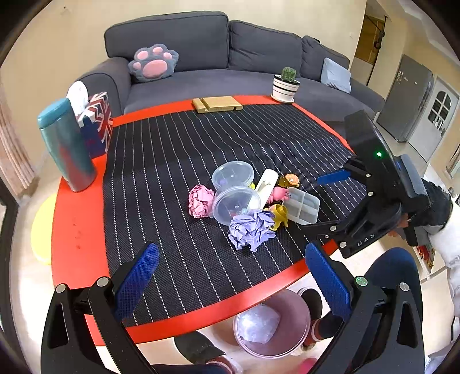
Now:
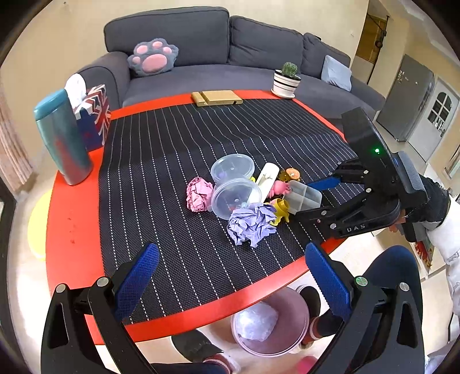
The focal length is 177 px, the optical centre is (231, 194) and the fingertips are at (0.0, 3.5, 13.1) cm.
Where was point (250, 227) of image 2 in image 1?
[250, 232]
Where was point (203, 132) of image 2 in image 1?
[204, 139]
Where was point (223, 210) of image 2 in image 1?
[224, 216]
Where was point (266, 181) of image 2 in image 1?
[265, 187]
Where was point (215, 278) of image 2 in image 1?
[216, 281]
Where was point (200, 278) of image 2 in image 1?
[202, 281]
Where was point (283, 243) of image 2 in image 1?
[282, 247]
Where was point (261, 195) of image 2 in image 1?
[260, 201]
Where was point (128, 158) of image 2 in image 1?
[131, 165]
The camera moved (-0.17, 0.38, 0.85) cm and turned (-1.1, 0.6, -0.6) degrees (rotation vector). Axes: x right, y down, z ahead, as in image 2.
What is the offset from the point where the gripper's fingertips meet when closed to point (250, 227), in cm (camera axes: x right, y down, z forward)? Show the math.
Match in image 1: (250, 232)
Lens distortion: small
Without the rotation = (250, 232) rotated by (1.1, -0.6, 0.6) degrees = (248, 229)
Parallax in x = 248 - 250 = -2 px, too small to triangulate
Estimated depth ≈ 18.1 cm
Right of the camera = (x - centre x) · depth / focal length = (250 - 231) · 18.1 / 177 = 1.9 cm
Down from the camera = (y - centre y) · depth / focal length = (227 - 194) · 18.1 / 177 = 3.4 cm
From the fingertips = (right, down, depth) - fingertips = (1.9, 3.4, 18.1) - (0.0, 3.5, 13.1) = (1.9, -0.1, 5.0) cm
Is that point where the fingertips would close? no
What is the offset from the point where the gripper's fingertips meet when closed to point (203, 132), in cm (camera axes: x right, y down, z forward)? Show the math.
Match in image 1: (204, 139)
Lens distortion: small
Without the rotation = (204, 139) rotated by (1.1, -0.6, 0.6) degrees = (203, 135)
Parallax in y = 135 - 132 = 3 px, too small to triangulate
Estimated depth ≈ 33.2 cm
Right of the camera ≈ -5.6 cm
Down from the camera ≈ -12.3 cm
From the fingertips = (right, down, depth) - fingertips = (-5.6, -12.3, 33.2) - (0.0, 3.5, 13.1) = (-5.6, -15.8, 20.1) cm
Is that point where the fingertips would close? no
